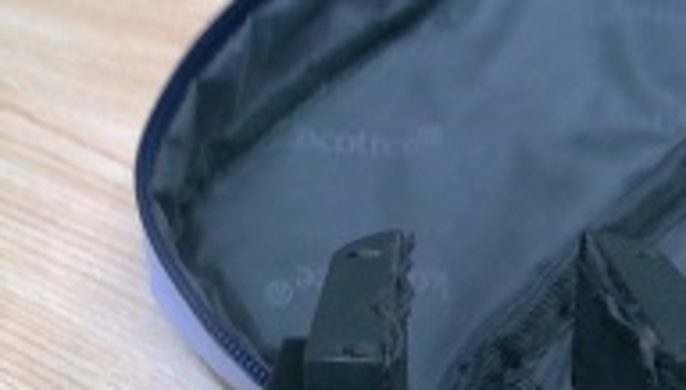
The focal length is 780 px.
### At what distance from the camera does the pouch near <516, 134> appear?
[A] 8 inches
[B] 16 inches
A

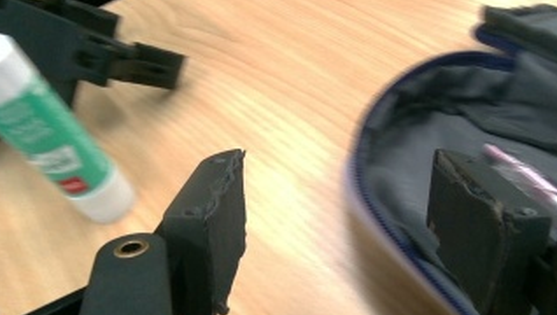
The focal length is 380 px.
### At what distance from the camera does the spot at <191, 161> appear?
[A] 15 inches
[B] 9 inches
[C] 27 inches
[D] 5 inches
B

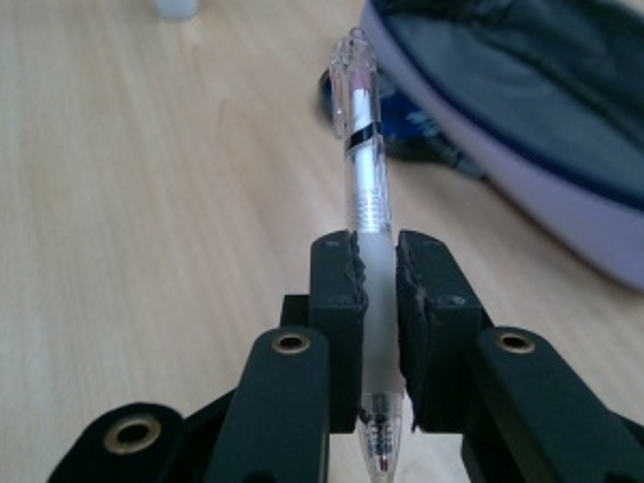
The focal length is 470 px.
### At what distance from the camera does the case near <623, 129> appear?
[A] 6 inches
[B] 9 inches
B

